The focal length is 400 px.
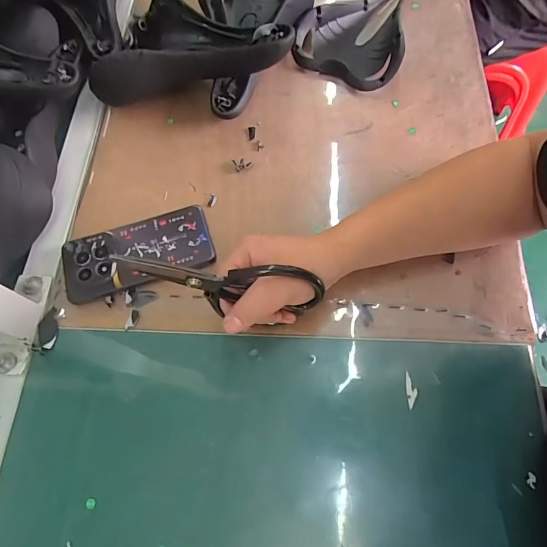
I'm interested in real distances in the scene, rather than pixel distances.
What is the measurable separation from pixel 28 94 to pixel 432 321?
1.666 ft

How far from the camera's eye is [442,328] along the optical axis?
393 millimetres

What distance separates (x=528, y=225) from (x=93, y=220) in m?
0.470

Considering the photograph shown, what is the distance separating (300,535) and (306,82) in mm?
518

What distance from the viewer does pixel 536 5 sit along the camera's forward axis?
720 mm

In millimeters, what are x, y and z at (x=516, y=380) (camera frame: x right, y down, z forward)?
(219, 96, 361)

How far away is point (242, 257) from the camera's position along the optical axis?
35.5 centimetres

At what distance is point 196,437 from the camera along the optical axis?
1.229 ft

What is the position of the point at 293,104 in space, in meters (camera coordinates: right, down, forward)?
(0.027, -0.221, 0.523)

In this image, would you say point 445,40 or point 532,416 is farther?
point 445,40

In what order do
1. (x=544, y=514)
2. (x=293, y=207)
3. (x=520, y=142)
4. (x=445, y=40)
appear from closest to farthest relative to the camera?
(x=544, y=514), (x=520, y=142), (x=293, y=207), (x=445, y=40)

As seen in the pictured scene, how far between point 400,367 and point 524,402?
0.107 meters

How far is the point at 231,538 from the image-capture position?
34.1 centimetres

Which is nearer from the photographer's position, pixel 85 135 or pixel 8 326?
pixel 8 326

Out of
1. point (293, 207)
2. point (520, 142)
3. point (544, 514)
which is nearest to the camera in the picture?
point (544, 514)

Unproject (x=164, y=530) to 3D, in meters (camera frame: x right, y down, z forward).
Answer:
(-0.094, 0.222, 0.346)

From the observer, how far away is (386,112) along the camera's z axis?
1.668 feet

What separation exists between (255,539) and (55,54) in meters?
0.626

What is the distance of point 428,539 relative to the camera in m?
0.328

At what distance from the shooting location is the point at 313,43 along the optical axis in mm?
554

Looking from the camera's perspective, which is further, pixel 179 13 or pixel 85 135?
pixel 85 135

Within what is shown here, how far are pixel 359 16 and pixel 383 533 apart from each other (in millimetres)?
616

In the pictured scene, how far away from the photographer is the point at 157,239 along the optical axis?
445 millimetres
